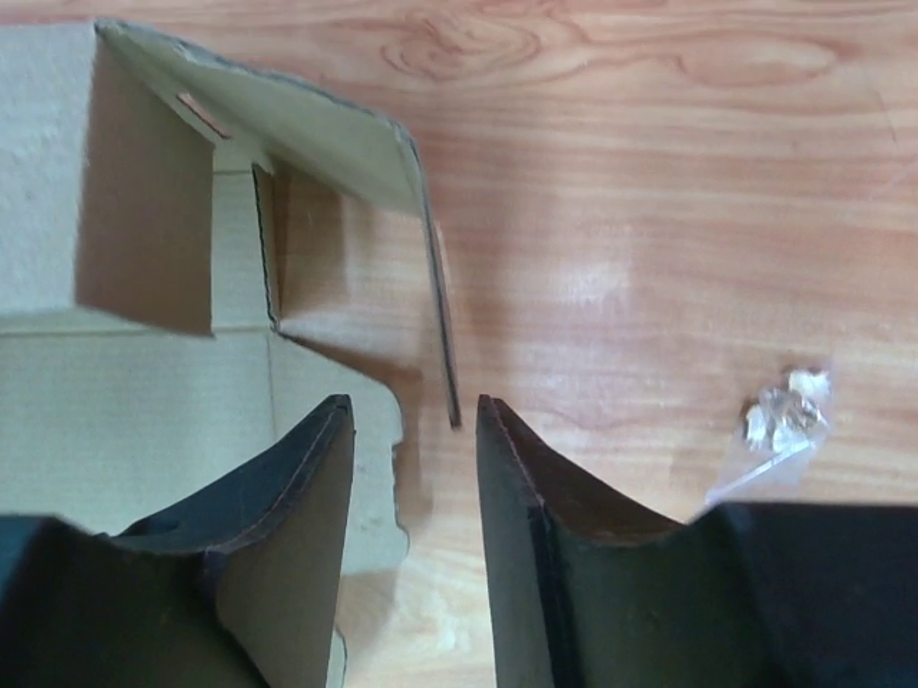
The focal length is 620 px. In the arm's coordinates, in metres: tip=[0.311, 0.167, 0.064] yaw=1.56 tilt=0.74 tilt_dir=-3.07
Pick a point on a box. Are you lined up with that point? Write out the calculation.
Box: pixel (59, 371)
Where the gripper would land if it went straight down: (408, 374)
Gap right in the image ≈ -0.119 m
Gap up in the image ≈ 0.000 m
Image right, in the arm's axes = (cos(yaw), sin(yaw)) = (cos(1.56), sin(1.56)) = (0.011, 1.000)
Image up, in the arm's axes = (-sin(yaw), cos(yaw)) = (-1.000, 0.011)
Move = gap right × image right + gap up × image up = -0.119 × (0.011, 1.000) + 0.000 × (-1.000, 0.011) = (-0.001, -0.119) m
Target = tip + move = (0.311, 0.167) + (-0.001, -0.119) = (0.310, 0.048) m
Length of the move = √((-0.001)² + (-0.119)²) = 0.119 m
Lined up (within 0.02 m)? 0.119 ≥ 0.02, so no
